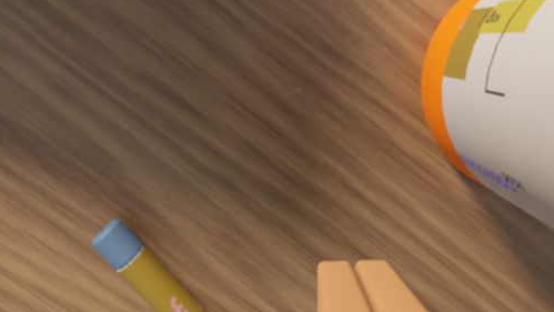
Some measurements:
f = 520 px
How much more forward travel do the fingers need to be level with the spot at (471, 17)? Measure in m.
0.015 metres
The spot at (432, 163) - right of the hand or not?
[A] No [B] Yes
[B]
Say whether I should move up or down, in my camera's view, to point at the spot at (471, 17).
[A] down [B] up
[B]
